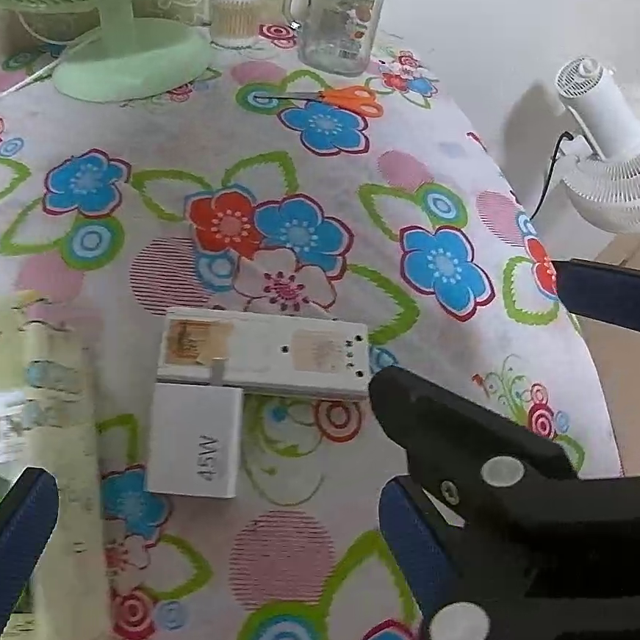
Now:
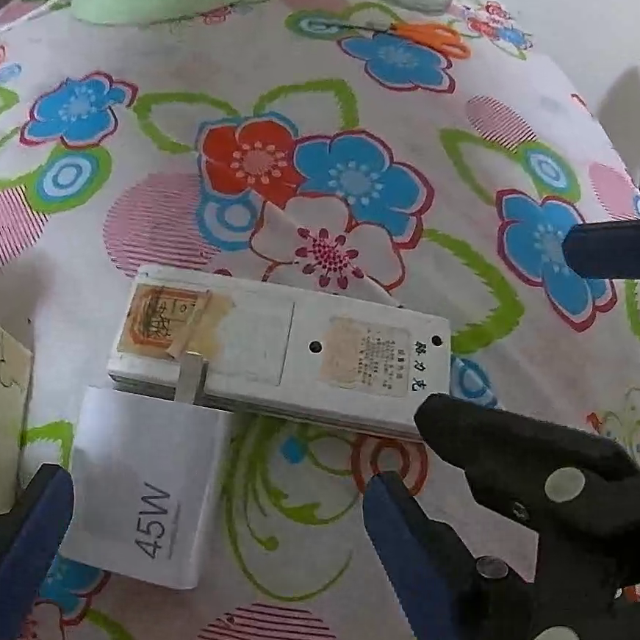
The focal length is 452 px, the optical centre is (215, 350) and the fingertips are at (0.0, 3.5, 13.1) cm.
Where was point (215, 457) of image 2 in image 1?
[236, 419]
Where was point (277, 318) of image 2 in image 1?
[260, 334]
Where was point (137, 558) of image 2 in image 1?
[200, 483]
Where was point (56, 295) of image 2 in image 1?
[105, 331]
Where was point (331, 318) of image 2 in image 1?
[293, 331]
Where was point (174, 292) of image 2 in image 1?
[194, 322]
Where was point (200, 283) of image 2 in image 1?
[209, 316]
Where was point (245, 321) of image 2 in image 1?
[241, 338]
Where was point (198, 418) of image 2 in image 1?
[227, 395]
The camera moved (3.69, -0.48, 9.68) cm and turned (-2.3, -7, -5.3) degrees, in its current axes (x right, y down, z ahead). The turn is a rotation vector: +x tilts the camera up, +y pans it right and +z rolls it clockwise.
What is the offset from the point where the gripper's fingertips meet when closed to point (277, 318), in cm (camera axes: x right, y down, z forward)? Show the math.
In image 1: (260, 334)
Lens distortion: small
With the camera's turn undone = (260, 334) rotated by (2.3, 7, 5.3) degrees = (319, 322)
Parallax in x = 319 - 277 = 42 px
Pixels from centre = 319 - 215 = 104 px
Depth = (focal length · move right - pixels from centre · move ahead) / parallax = (452 · 3.69 - 104 · 9.68) / 42 = (1667.88 - 1006.72) / 42 = 661.16 / 42 = 15.7 cm
Right of the camera = (x - centre x) · depth / focal length = (277 - 215) · 15.7 / 452 = 2.2 cm
Down from the camera = (y - centre y) · depth / focal length = (318 - 350) · 15.7 / 452 = -1.1 cm
From the fingertips = (right, down, depth) - fingertips = (2.2, -1.1, 15.7) - (0.0, 3.5, 13.1) = (2.2, -4.6, 2.6) cm
Between the fingers? no
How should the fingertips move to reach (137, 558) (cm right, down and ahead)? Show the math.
In image 1: (200, 483)
Lens distortion: large, but it has little effect on this depth
With the camera's turn undone = (200, 483) rotated by (2.3, 7, 5.3) degrees = (244, 464)
Parallax in x = 244 - 137 = 107 px
Pixels from centre = 244 - 215 = 29 px
Depth = (focal length · move right - pixels from centre · move ahead) / parallax = (452 · 3.69 - 29 · 9.68) / 107 = (1667.88 - 280.72) / 107 = 1387.16 / 107 = 13.0 cm
Right of the camera ≈ -2.4 cm
Down from the camera ≈ 6.5 cm
From the fingertips = (right, down, depth) - fingertips = (-2.4, 6.5, 13.0) - (0.0, 3.5, 13.1) = (-2.4, 3.0, -0.1) cm
Between the fingers? no
